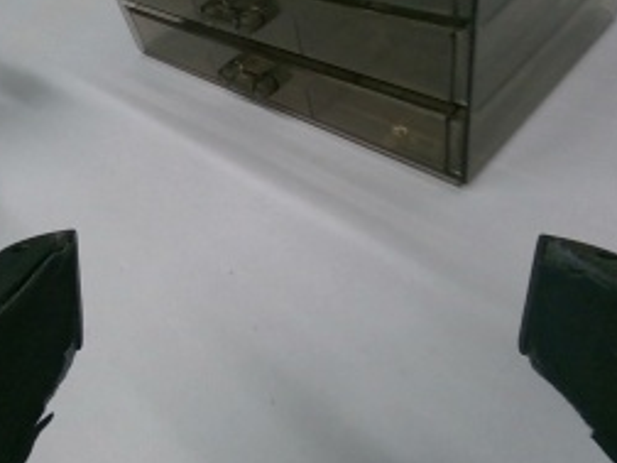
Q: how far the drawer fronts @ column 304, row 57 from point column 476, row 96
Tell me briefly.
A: Around 3.1 inches, point to point.
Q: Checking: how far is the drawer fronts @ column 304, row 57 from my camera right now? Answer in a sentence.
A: It's about 9.1 inches away.
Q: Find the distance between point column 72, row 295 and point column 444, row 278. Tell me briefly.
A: roughly 5.6 inches
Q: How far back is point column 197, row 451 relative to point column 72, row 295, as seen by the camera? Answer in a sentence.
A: Point column 197, row 451 sits 3.5 inches further back.
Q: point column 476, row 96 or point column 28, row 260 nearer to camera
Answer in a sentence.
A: The nearer one is point column 28, row 260.
